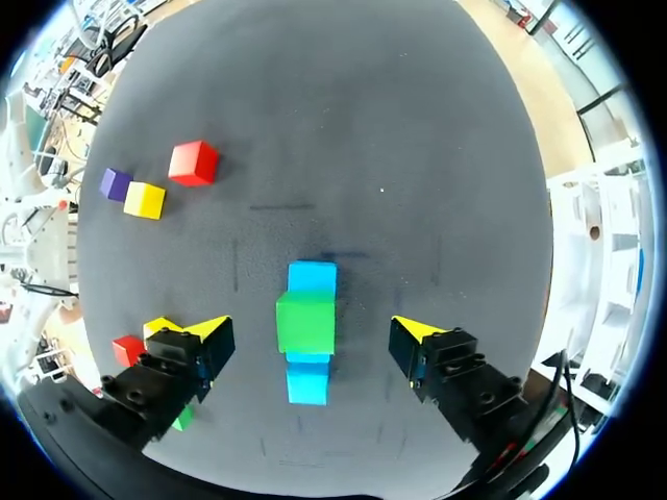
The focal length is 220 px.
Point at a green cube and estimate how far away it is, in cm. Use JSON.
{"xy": [304, 313], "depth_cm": 10.7}
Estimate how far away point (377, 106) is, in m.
0.16
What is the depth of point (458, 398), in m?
0.04
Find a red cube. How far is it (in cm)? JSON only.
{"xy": [193, 158], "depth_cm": 14.3}
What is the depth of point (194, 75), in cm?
17.7
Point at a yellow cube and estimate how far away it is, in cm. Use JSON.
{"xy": [144, 200], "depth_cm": 14.9}
